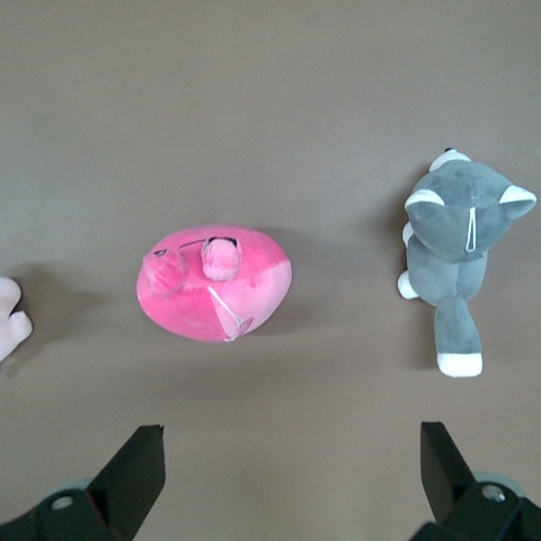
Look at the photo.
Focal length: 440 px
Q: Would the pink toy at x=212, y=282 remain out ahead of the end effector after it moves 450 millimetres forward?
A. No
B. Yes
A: A. No
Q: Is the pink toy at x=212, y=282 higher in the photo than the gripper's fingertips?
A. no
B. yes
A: B. yes
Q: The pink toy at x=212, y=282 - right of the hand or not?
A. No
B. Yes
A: A. No
